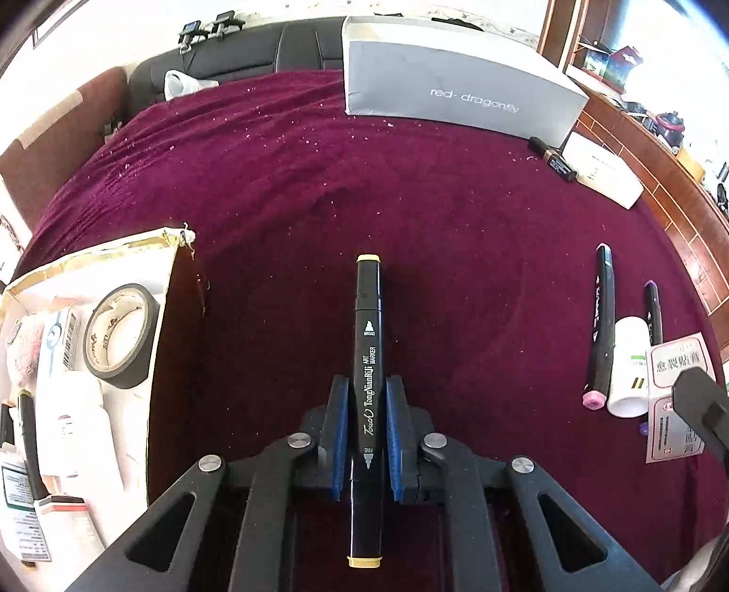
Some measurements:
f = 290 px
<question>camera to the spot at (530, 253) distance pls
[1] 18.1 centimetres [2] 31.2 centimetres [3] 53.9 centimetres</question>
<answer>1</answer>
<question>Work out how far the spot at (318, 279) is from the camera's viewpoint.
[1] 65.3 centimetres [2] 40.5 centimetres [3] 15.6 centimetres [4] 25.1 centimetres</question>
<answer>3</answer>
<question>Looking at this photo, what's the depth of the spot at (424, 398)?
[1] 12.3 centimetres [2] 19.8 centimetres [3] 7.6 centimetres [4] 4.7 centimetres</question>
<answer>1</answer>
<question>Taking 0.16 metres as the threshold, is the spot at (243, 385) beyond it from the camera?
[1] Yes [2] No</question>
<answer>2</answer>
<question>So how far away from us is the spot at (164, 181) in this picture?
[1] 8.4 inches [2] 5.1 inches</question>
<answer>1</answer>
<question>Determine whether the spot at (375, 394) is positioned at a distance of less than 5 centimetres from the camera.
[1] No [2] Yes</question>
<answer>1</answer>
